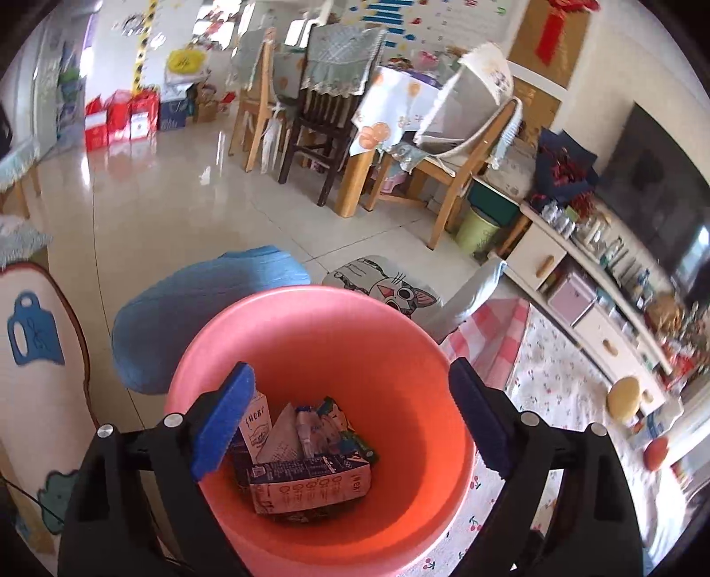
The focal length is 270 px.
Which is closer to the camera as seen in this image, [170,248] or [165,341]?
[165,341]

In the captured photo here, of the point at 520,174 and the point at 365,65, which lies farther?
the point at 520,174

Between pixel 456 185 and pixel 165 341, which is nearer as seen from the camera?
pixel 165 341

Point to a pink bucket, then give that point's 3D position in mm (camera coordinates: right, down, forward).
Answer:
(311,320), at (-34, 26, 235)

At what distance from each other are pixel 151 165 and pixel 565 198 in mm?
2549

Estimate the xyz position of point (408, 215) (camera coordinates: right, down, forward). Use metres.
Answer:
(0.352, -0.455, 1.599)

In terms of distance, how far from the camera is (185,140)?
176.2 cm

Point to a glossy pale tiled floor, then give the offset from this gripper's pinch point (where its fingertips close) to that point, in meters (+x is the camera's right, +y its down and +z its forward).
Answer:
[178, 213], offset (-0.826, -0.400, 0.951)

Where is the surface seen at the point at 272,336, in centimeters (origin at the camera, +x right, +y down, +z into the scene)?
(-6.7, 4.0, 22.5)

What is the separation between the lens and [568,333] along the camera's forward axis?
117.8 cm

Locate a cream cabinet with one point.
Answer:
[597, 334]

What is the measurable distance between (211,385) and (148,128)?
276.1 cm

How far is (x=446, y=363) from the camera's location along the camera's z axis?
0.678 feet

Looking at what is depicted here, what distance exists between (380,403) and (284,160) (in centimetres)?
145.3

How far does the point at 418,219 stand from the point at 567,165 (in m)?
0.976

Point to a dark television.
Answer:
[666,200]

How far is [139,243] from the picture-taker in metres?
0.887

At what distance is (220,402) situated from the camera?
0.079m

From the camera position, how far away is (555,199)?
105.0cm

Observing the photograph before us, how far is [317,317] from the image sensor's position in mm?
235

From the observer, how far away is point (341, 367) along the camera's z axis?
26.9 centimetres
